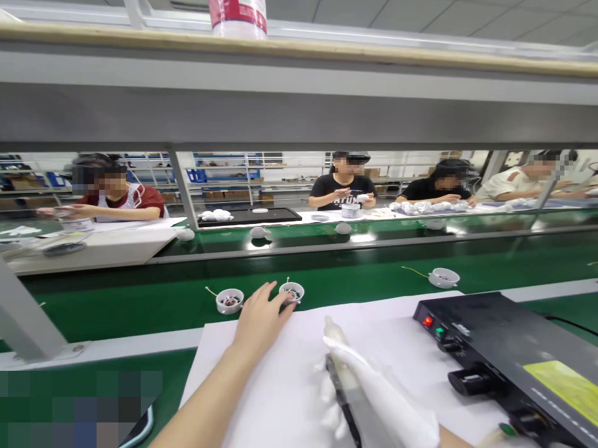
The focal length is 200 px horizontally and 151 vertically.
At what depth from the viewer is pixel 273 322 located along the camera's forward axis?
1.024 ft

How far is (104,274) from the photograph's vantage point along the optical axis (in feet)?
1.968

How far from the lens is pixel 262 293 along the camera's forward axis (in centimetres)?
37.3

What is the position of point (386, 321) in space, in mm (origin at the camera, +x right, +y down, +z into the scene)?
(155, 228, 349)

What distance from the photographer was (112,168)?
1.040 meters

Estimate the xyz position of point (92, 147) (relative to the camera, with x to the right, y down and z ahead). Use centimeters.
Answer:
(-75.9, -37.2, 70.4)

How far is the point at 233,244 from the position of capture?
1.010 metres

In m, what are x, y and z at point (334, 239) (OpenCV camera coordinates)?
(0.168, 0.095, 0.925)

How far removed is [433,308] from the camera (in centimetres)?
31.4

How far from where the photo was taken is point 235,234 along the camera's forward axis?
102.5 cm

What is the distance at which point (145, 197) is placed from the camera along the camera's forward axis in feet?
3.704

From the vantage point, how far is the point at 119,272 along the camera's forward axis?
24.06 inches
